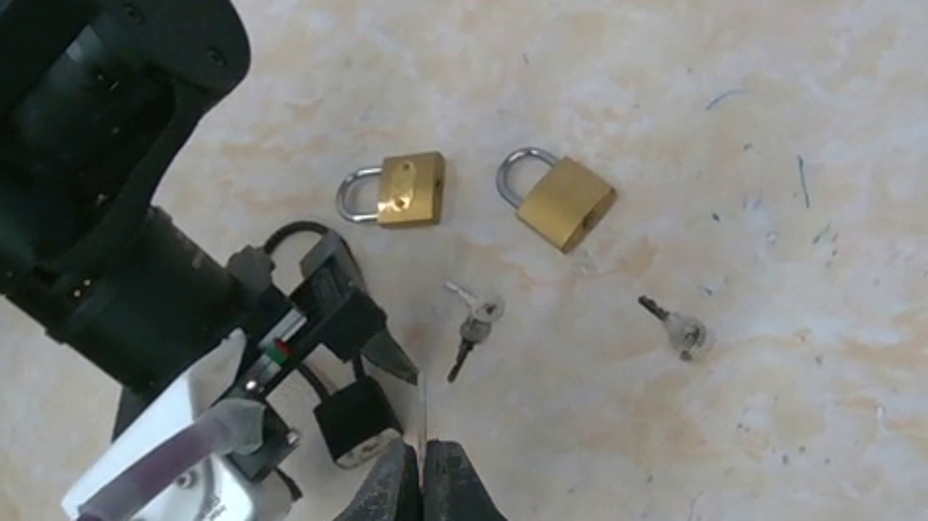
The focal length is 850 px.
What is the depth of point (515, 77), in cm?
43.2
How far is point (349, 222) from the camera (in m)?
0.45
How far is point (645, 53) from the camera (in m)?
0.41
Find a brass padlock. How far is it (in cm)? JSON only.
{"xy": [568, 200], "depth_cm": 38.9}
